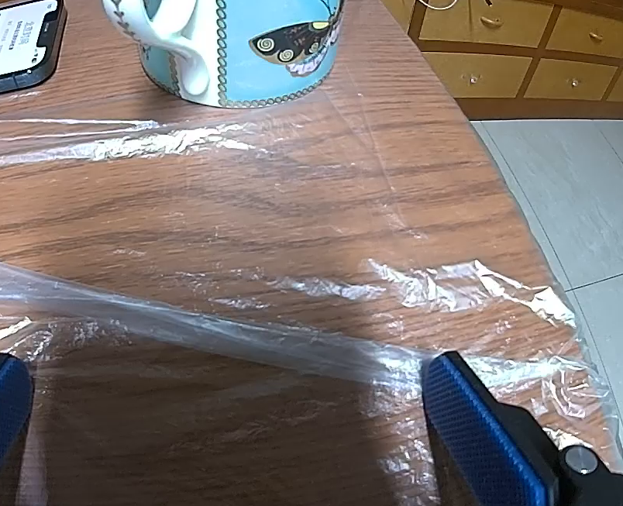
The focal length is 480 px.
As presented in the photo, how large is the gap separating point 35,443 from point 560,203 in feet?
4.993

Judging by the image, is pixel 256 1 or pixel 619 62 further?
pixel 619 62

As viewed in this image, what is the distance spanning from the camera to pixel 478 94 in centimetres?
139.9

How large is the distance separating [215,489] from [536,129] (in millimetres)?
1719

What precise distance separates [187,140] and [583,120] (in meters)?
1.907

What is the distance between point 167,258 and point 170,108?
0.066m

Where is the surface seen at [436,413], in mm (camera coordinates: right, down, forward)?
(31, 38, 107)

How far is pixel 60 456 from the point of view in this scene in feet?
0.313

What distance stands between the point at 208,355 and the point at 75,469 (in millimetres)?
44

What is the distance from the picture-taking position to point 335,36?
0.534ft

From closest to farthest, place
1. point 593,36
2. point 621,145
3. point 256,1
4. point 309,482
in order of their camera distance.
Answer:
point 309,482 < point 256,1 < point 593,36 < point 621,145

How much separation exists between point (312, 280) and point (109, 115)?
0.331ft

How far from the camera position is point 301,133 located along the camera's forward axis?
165mm

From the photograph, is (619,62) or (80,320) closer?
(80,320)

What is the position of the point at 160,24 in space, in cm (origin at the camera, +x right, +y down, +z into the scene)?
(-4.1, -6.5, 11.9)

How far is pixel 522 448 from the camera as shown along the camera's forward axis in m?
0.072

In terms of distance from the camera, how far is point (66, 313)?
0.116 meters

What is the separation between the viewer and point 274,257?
0.134 m

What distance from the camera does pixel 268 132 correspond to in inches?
6.45

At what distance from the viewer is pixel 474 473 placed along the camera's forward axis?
0.274ft

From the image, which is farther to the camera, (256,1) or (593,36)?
(593,36)

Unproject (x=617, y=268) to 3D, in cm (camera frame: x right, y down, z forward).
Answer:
(93.7, 5.6, 124.2)

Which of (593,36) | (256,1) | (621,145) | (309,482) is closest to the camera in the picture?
(309,482)
